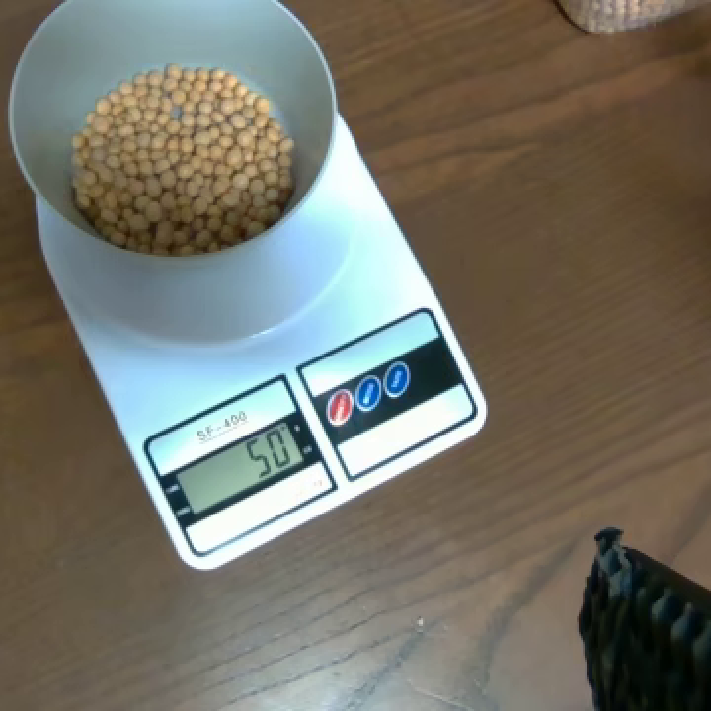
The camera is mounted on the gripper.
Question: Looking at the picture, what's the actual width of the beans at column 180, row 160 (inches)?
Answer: Roughly 3.7 inches.

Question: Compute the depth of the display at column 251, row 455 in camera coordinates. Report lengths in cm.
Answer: The display at column 251, row 455 sits about 27.8 centimetres away.

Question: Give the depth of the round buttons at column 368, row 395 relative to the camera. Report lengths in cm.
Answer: About 28.8 centimetres.

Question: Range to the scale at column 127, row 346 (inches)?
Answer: Looks like 10.9 inches.

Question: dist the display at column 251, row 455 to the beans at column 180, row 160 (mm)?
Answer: Close to 129 millimetres.

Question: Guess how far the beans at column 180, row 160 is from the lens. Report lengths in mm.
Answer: It's 269 millimetres away.

